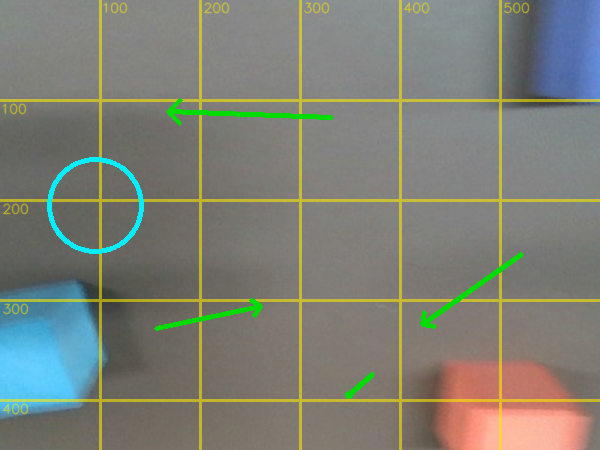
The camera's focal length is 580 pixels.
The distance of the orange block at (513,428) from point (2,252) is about 0.350 m.
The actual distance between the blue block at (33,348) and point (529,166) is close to 0.319 m.
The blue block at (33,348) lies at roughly 0.325 m from the camera.
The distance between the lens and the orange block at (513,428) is 0.359 m.
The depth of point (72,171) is 0.363 m.
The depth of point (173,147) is 0.361 m.
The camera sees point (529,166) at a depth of 0.373 m.
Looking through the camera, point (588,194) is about 0.380 m away.
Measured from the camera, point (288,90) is 0.355 m away.
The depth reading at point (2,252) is 0.377 m.
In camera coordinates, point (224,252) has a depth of 0.383 m.
